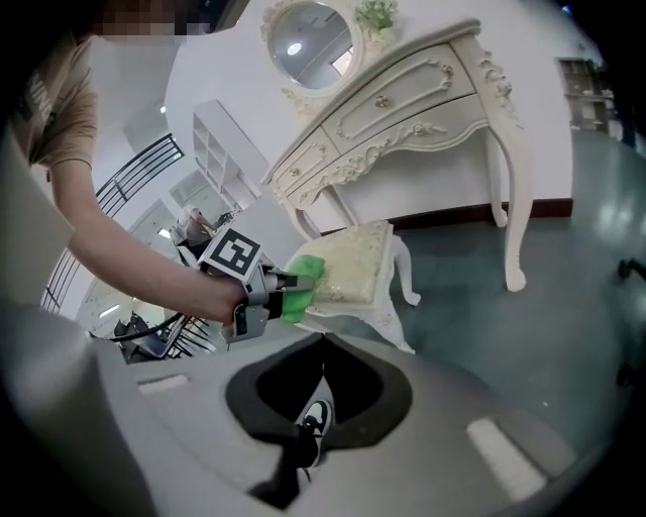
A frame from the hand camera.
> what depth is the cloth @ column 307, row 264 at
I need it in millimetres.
316
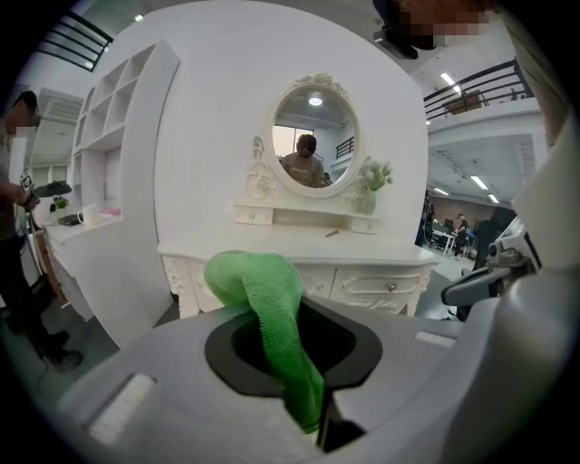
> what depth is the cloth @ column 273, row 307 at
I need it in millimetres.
74
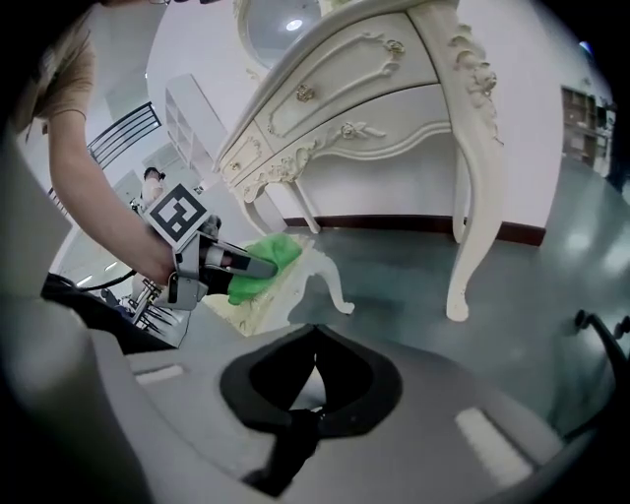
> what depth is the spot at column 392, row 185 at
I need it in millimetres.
655
